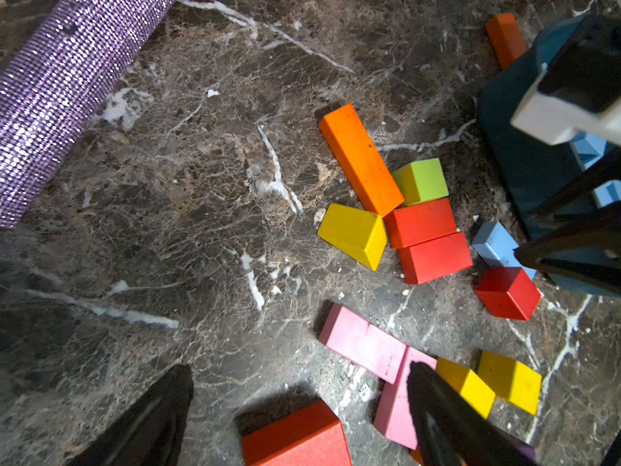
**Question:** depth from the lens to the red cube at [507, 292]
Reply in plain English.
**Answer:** Around 22.2 centimetres.

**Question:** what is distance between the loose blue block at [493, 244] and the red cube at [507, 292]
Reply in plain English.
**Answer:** About 4.1 centimetres apart.

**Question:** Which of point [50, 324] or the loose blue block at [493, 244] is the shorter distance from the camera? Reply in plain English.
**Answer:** It's point [50, 324].

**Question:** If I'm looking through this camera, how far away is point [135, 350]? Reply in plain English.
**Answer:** Close to 15.3 centimetres.

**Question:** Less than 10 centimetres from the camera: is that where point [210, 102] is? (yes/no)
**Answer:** No

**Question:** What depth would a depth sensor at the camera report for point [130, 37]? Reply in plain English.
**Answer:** I'd estimate 14.9 centimetres.

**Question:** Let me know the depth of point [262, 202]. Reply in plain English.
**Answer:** 19.2 centimetres, roughly.

